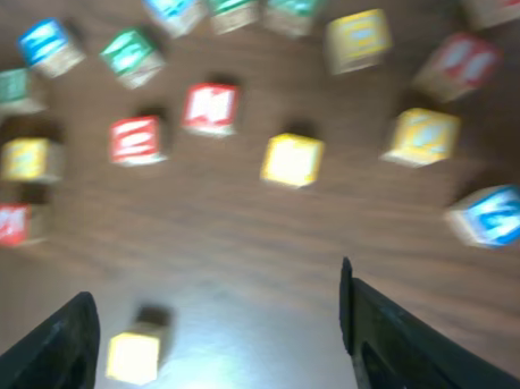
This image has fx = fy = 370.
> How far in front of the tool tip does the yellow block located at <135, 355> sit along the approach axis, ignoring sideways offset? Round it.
12cm.
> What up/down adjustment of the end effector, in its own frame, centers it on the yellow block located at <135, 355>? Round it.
Down: 15cm.
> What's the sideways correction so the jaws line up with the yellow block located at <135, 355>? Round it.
Left: 5cm.
